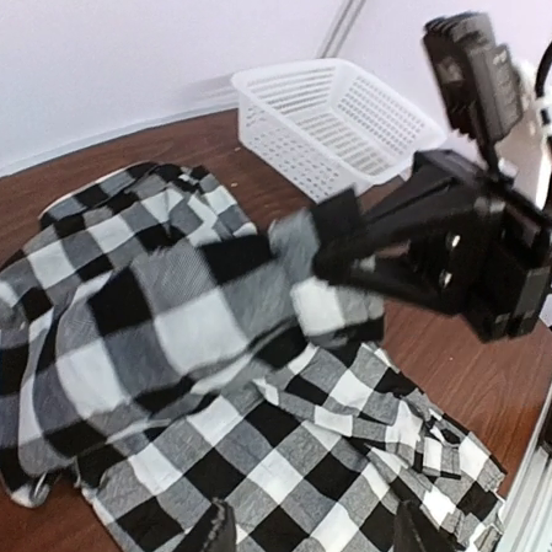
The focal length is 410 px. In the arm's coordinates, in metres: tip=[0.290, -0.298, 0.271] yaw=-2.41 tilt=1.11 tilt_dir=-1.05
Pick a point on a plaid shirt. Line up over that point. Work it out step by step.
Plaid shirt: at (159, 353)
Spot straight below the gripper: (188, 550)
Offset right in the image ≈ -0.046 m
Offset up in the image ≈ 0.084 m
Image right, in the arm's axes = (cos(yaw), sin(yaw)) = (cos(-2.41), sin(-2.41)) = (-0.744, -0.668)
Image up, in the arm's axes = (-sin(yaw), cos(yaw)) = (0.668, -0.744)
Move = offset right * image right + offset up * image up = -0.046 * (-0.744, -0.668) + 0.084 * (0.668, -0.744) = (0.090, -0.032) m
Target = tip + move = (0.290, -0.298) + (0.090, -0.032) = (0.380, -0.330) m
Length of the move = sqrt(0.090^2 + (-0.032)^2) = 0.096 m
Lined up before the move (within 0.02 m)? 0.096 >= 0.02, so no
